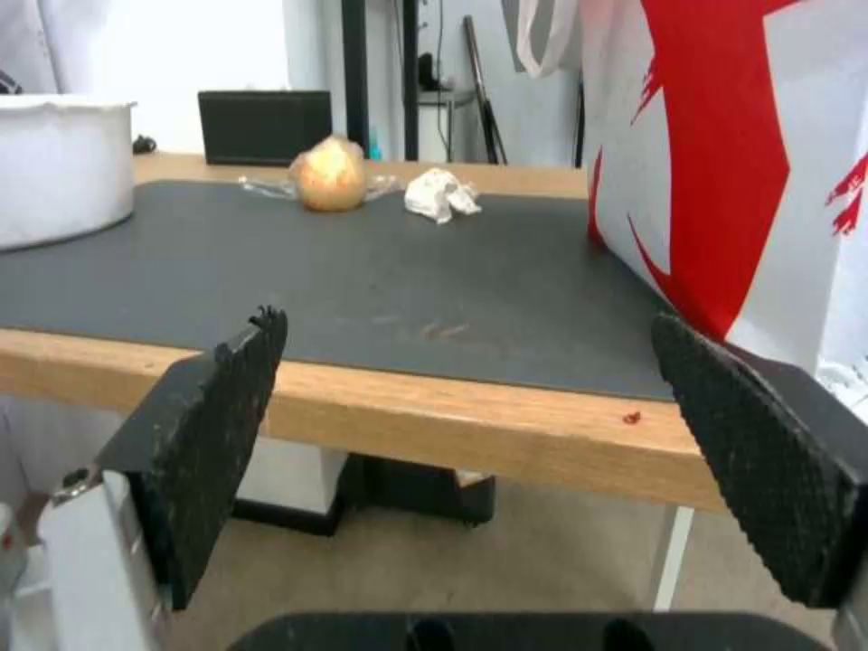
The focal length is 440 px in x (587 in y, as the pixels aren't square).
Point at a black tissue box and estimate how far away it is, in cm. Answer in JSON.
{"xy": [265, 126], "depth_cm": 76.8}
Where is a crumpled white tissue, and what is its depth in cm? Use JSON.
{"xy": [438, 194], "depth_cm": 49.0}
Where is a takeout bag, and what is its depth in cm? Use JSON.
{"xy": [732, 154], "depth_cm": 19.2}
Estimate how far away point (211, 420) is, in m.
0.087
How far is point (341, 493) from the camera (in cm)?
131.3
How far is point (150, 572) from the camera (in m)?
0.071
